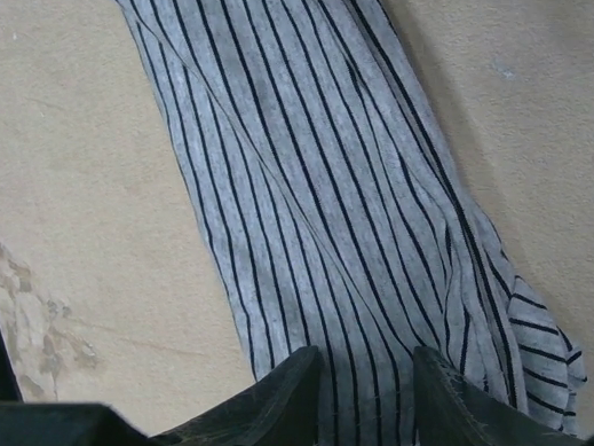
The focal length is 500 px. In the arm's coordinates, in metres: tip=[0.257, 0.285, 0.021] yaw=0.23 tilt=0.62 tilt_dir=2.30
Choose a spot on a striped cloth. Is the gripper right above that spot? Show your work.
Striped cloth: pixel (367, 272)
Going straight down, the gripper lands at: (374, 338)
Error right in the image ≈ -0.001 m
Error up in the image ≈ 0.022 m
Image right, in the arm's axes = (cos(yaw), sin(yaw)) = (cos(0.23), sin(0.23)) = (0.974, 0.228)
Image up, in the arm's axes = (-sin(yaw), cos(yaw)) = (-0.228, 0.974)
Move = error right × image right + error up × image up = -0.001 × (0.974, 0.228) + 0.022 × (-0.228, 0.974) = (-0.006, 0.021) m
Target = tip + move = (0.257, 0.285) + (-0.006, 0.021) = (0.251, 0.306) m
Distance to move = √((-0.006)² + 0.021²) = 0.022 m
Lined up (within 0.02 m)? 0.022 ≥ 0.02, so no
